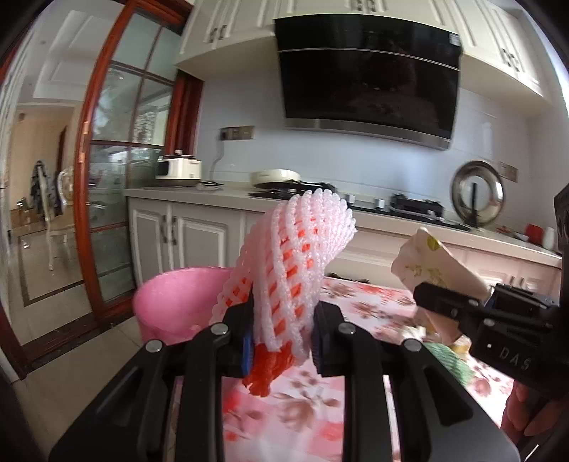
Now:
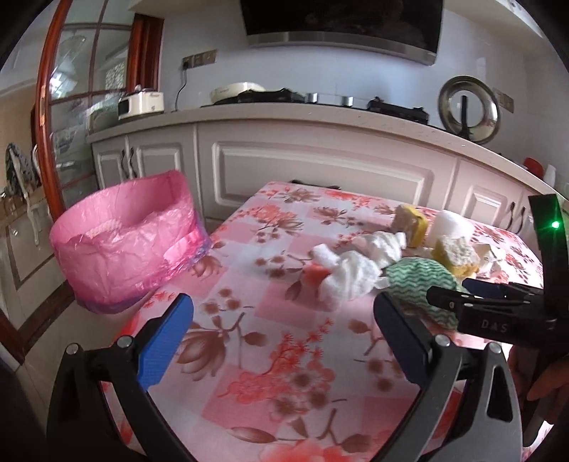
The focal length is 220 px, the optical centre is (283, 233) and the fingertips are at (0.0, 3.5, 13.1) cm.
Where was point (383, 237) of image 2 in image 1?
[408, 331]
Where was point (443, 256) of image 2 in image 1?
[453, 345]
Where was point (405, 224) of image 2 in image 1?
[422, 316]
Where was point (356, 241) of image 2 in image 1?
[389, 333]
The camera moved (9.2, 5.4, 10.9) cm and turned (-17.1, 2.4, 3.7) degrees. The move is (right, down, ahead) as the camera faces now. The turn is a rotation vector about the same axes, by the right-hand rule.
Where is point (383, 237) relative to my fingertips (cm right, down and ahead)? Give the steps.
In image 1: (408, 331)
Lens distortion: too large to triangulate
Estimated depth ≈ 25.3 cm
Right of the camera ≈ 12.3 cm
Down from the camera ≈ 0.5 cm
Offset = (right, down, depth) - fingertips = (12.3, 0.5, 25.3) - (0.0, 3.5, 13.1) = (12.3, -3.0, 12.2) cm
Between the fingers? no
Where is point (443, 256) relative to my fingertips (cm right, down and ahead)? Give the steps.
In image 1: (453, 345)
Lens distortion: too large to triangulate
Estimated depth ≈ 21.6 cm
Right of the camera ≈ 19.6 cm
Down from the camera ≈ 2.8 cm
Offset = (right, down, depth) - fingertips = (19.6, 2.8, 21.6) - (0.0, 3.5, 13.1) = (19.6, -0.7, 8.5) cm
Between the fingers? no
